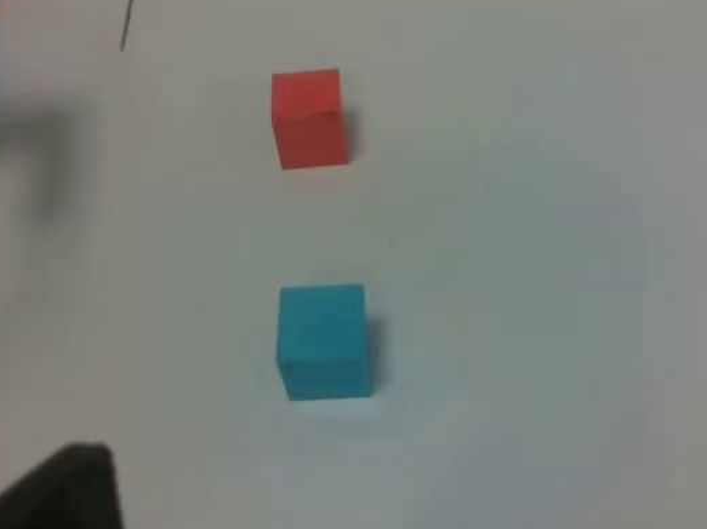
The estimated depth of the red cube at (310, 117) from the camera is four hundred fifty-four millimetres.
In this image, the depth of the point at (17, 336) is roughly four hundred thirty-three millimetres.
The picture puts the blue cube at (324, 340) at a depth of three hundred sixty-six millimetres.
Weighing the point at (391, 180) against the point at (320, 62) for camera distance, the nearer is the point at (391, 180).
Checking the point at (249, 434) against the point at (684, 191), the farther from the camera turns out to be the point at (684, 191).
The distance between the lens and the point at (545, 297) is four hundred nine millimetres.
